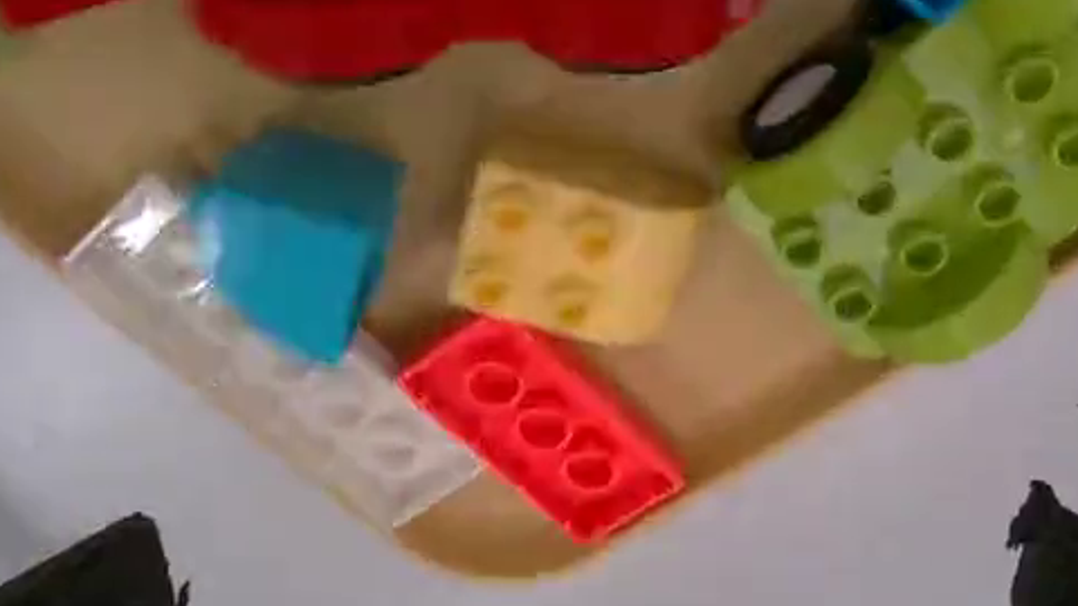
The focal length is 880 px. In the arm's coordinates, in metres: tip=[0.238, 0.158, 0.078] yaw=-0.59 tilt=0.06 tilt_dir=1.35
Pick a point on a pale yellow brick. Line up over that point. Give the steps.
Pale yellow brick: at (571, 252)
Going straight down, the gripper lands at: (603, 248)
Offset right in the picture ≈ -0.007 m
Offset up in the picture ≈ -0.001 m
Picture right, in the arm's axes = (cos(yaw), sin(yaw)) = (cos(-0.59), sin(-0.59)) = (0.831, -0.556)
Picture up, in the arm's axes = (-sin(yaw), cos(yaw)) = (0.556, 0.831)
Move = offset right × picture right + offset up × picture up = -0.007 × (0.831, -0.556) + (-0.001) × (0.556, 0.831) = (-0.006, 0.003) m
Goal = tip + move = (0.238, 0.158) + (-0.006, 0.003) = (0.232, 0.161) m
Distance to move = √((-0.006)² + 0.003²) = 0.007 m
Already lined up (within 0.02 m)? 0.007 < 0.02, so yes
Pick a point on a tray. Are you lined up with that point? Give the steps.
Tray: at (742, 366)
Going straight down, the gripper lands at: (603, 248)
Offset right in the picture ≈ 0.032 m
Offset up in the picture ≈ -0.041 m
Picture right, in the arm's axes = (cos(yaw), sin(yaw)) = (cos(-0.59), sin(-0.59)) = (0.831, -0.556)
Picture up, in the arm's axes = (-sin(yaw), cos(yaw)) = (0.556, 0.831)
Move = offset right × picture right + offset up × picture up = 0.032 × (0.831, -0.556) + (-0.041) × (0.556, 0.831) = (0.004, -0.052) m
Goal = tip + move = (0.238, 0.158) + (0.004, -0.052) = (0.242, 0.106) m
Distance to move = √(0.004² + (-0.052)²) = 0.052 m
Lined up (within 0.02 m)? 0.052 ≥ 0.02, so no
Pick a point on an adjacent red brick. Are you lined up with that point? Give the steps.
Adjacent red brick: at (540, 427)
Going straight down, the gripper lands at: (603, 248)
Offset right in the picture ≈ -0.015 m
Offset up in the picture ≈ -0.050 m
Picture right, in the arm's axes = (cos(yaw), sin(yaw)) = (cos(-0.59), sin(-0.59)) = (0.831, -0.556)
Picture up, in the arm's axes = (-sin(yaw), cos(yaw)) = (0.556, 0.831)
Move = offset right × picture right + offset up × picture up = -0.015 × (0.831, -0.556) + (-0.050) × (0.556, 0.831) = (-0.040, -0.033) m
Goal = tip + move = (0.238, 0.158) + (-0.040, -0.033) = (0.198, 0.125) m
Distance to move = √((-0.040)² + (-0.033)²) = 0.052 m
Lined up (within 0.02 m)? 0.052 ≥ 0.02, so no
